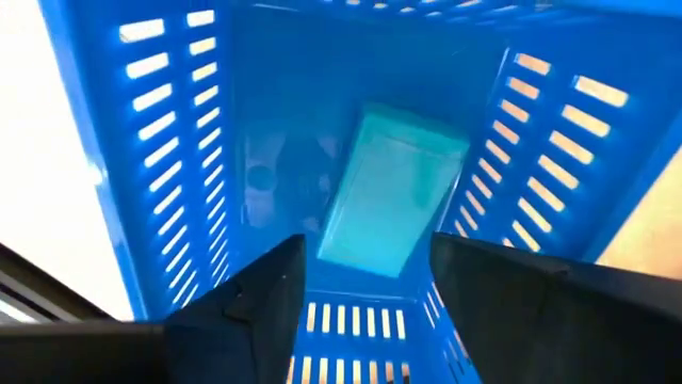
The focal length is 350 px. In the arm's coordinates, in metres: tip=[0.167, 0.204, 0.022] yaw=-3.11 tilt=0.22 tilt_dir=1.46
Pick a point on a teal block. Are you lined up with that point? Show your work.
Teal block: at (389, 192)
Spot straight below the gripper: (370, 217)
Offset right in the image: about 0.005 m
Offset up in the image: about 0.010 m
Image right, in the arm's axes = (cos(yaw), sin(yaw)) = (cos(-3.11), sin(-3.11)) = (-1.000, -0.032)
Image up, in the arm's axes = (-sin(yaw), cos(yaw)) = (0.032, -1.000)
Move = offset right * image right + offset up * image up = 0.005 * (-1.000, -0.032) + 0.010 * (0.032, -1.000) = (-0.005, -0.010) m
New position = tip + move = (0.167, 0.204) + (-0.005, -0.010) = (0.162, 0.194) m
Length of the move = sqrt((-0.005)^2 + (-0.010)^2) = 0.011 m
Lined up (within 0.02 m)? 0.011 < 0.02, so yes
